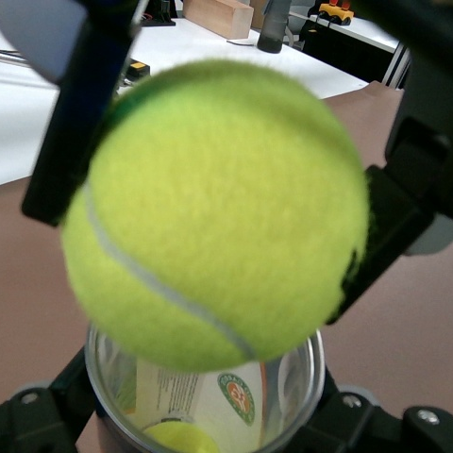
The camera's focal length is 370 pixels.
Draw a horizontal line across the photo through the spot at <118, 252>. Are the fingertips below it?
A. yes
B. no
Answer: A. yes
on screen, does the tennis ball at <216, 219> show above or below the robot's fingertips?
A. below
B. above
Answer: B. above
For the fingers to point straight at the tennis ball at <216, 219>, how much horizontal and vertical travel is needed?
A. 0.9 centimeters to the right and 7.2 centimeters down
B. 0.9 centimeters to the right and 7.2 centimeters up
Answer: B. 0.9 centimeters to the right and 7.2 centimeters up
